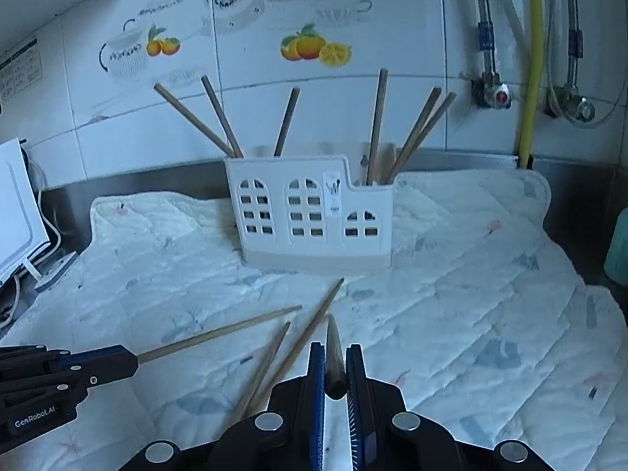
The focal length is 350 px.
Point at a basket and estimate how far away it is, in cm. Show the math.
Position in the image: (301, 214)
Edges: (235, 216), (392, 212)
Size in the image = √((392 - 235)² + (216 - 212)²) = 157 px
Real size ≈ 18.8 cm
Depth = focal length × real size / size in the image = 350 × 18.8 / 157 = 41.9 cm
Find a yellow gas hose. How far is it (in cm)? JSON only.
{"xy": [532, 69], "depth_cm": 37.8}
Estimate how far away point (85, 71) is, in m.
0.451
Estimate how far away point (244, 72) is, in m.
0.453
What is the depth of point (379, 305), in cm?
36.2
